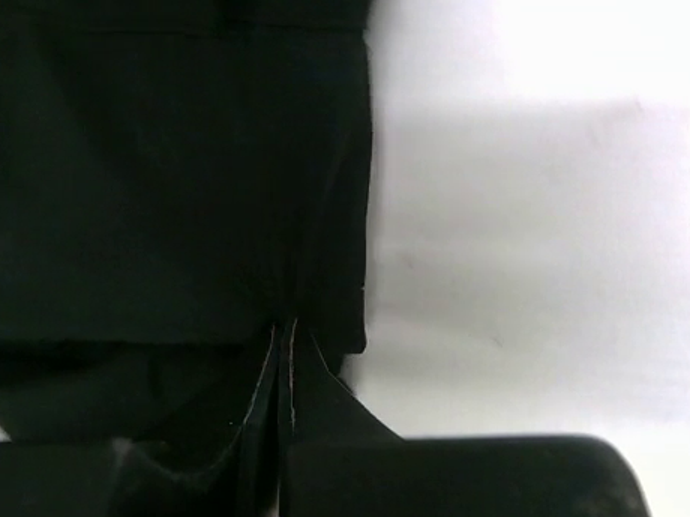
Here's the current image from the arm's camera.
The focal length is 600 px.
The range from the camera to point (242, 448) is 7.3 cm.
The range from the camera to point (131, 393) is 19.9 cm.
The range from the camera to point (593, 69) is 13.2 cm.
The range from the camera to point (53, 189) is 18.0 cm.
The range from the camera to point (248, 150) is 15.7 cm.
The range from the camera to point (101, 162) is 17.2 cm.
